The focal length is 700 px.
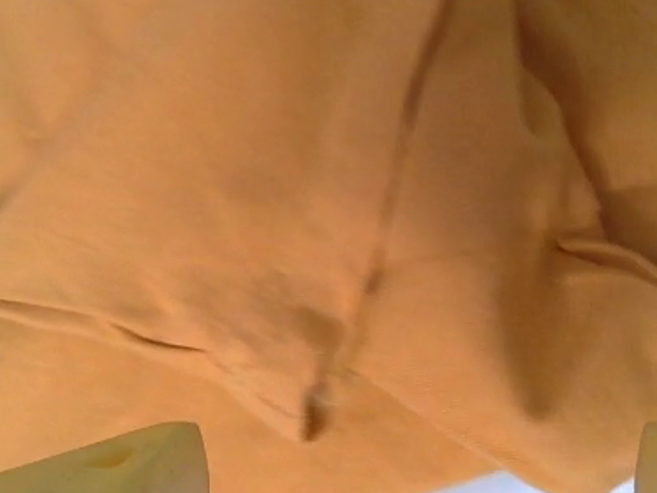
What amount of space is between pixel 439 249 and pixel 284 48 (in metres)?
0.064

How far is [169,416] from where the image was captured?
21.0 cm

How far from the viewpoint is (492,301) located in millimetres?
150

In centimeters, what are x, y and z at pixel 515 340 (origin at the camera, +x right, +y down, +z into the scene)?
(4.1, 2.1, 15.0)

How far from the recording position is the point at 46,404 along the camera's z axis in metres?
0.227

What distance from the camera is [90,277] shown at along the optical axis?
19.7cm

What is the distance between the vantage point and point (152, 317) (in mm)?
190

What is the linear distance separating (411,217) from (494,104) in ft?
0.103

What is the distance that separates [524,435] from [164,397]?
4.22 inches

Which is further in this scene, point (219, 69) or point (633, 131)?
point (219, 69)

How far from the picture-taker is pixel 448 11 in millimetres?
152

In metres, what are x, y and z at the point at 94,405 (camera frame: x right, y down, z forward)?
(-0.069, 0.047, 0.220)

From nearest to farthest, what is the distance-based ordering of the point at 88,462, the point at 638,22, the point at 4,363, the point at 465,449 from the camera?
the point at 88,462
the point at 638,22
the point at 465,449
the point at 4,363

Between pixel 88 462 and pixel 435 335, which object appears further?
pixel 435 335

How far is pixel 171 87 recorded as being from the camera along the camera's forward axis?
186 mm

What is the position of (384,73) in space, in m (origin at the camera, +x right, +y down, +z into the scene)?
(0.013, -0.040, 0.159)

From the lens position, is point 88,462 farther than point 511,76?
No

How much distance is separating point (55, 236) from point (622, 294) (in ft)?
0.491

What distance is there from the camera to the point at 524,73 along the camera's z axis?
0.153 metres

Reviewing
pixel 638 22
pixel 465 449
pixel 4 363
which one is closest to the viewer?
pixel 638 22

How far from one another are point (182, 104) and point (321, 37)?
0.042 meters

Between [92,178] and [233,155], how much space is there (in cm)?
4.2

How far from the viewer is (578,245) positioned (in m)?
0.154
